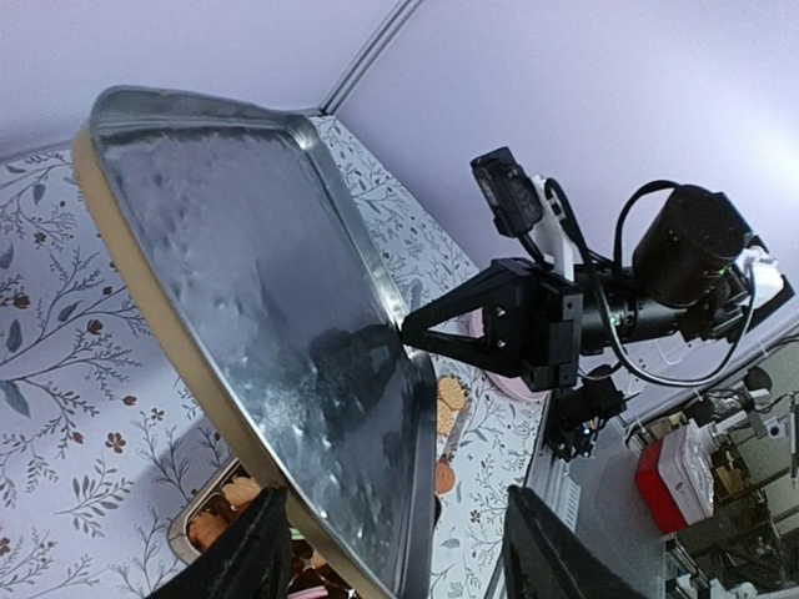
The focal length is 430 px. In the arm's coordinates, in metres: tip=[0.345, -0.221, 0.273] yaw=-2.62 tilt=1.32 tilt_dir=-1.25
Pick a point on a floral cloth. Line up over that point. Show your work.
Floral cloth: pixel (109, 446)
Spot straight below the gripper: (177, 569)
Offset right in the image ≈ -0.075 m
Offset up in the image ≈ 0.076 m
Image right, in the arm's axes = (cos(yaw), sin(yaw)) = (cos(-2.62), sin(-2.62)) = (-0.867, -0.498)
Image up, in the arm's axes = (-sin(yaw), cos(yaw)) = (0.498, -0.867)
Move = offset right × image right + offset up × image up = -0.075 × (-0.867, -0.498) + 0.076 × (0.498, -0.867) = (0.103, -0.029) m
New position = tip + move = (0.345, -0.221) + (0.103, -0.029) = (0.448, -0.250) m
Distance to move = √(0.103² + (-0.029)²) = 0.107 m
Lined up before the move (within 0.02 m)? 0.107 ≥ 0.02, so no
